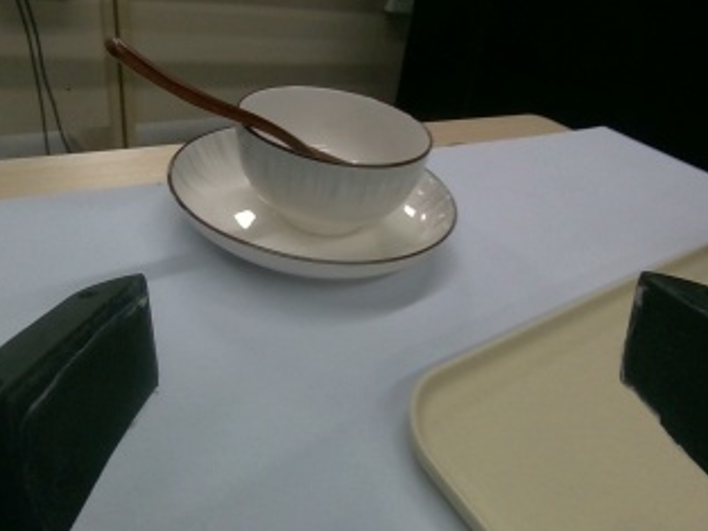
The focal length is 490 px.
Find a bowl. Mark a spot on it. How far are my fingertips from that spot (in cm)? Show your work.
Where the fingertips would meet: pixel (381, 292), depth: about 11.4 cm
Bowl: pixel (331, 197), depth: about 25.4 cm
Ahead = object depth - fingertip depth = 25.4 - 11.4 = 14.0 cm
Right of the fingertips: about -1.4 cm
Down from the fingertips: about -4.0 cm
Distance = sqrt(ahead^2 + right^2 + down^2) = sqrt(14.0^2 + (-1.4)^2 + (-4.0)^2) = 14.6 cm
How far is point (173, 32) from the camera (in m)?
1.339
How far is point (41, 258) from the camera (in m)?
0.254
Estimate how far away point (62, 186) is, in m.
0.350
